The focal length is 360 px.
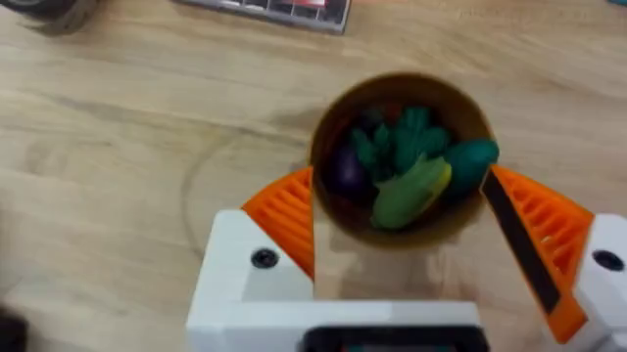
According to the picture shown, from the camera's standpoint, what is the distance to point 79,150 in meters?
0.408

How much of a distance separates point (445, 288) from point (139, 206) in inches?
13.36

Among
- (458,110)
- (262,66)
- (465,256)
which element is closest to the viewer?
(458,110)

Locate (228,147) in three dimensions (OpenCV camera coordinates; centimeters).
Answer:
(-9.0, -3.6, 39.3)

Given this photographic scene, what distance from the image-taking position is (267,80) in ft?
1.290

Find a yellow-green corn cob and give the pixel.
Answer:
(411, 191)

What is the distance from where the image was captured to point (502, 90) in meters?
0.370

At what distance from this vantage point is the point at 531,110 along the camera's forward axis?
36.6 cm

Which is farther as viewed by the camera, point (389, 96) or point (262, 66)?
point (262, 66)

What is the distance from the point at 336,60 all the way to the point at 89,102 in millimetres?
286

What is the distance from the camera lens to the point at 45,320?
0.399 meters

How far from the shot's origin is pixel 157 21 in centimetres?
41.0

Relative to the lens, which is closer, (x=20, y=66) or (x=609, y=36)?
(x=609, y=36)

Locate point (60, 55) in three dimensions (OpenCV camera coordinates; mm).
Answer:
(-293, -146, 417)

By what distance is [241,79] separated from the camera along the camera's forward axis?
1.300ft

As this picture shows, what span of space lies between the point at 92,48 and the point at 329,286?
0.381 metres

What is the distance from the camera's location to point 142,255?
1.293 ft

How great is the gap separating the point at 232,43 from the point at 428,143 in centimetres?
24.4
